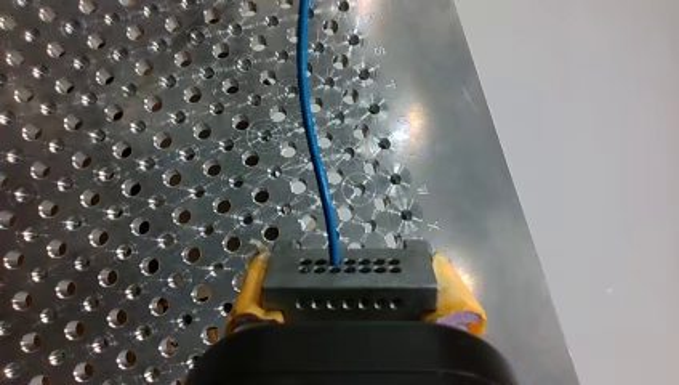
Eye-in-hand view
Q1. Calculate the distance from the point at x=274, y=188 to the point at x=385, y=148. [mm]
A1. 62

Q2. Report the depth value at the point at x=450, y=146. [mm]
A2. 261

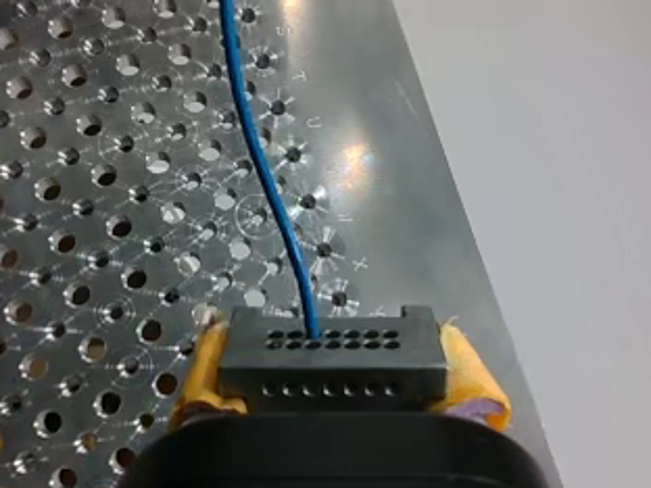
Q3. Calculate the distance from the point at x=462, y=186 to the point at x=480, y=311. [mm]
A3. 53

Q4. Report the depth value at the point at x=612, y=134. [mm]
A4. 281

